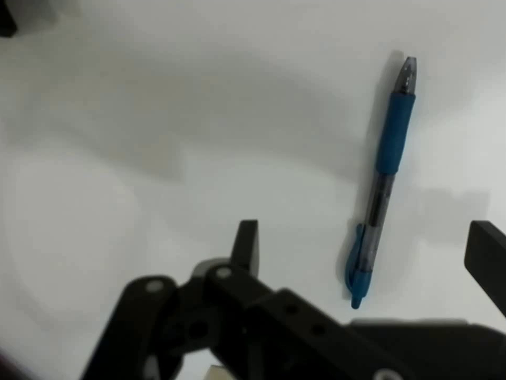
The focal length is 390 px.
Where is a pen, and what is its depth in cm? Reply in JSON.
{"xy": [392, 141], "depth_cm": 18.3}
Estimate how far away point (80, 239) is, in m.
0.218
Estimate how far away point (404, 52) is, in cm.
17.6
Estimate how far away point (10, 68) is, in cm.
17.8
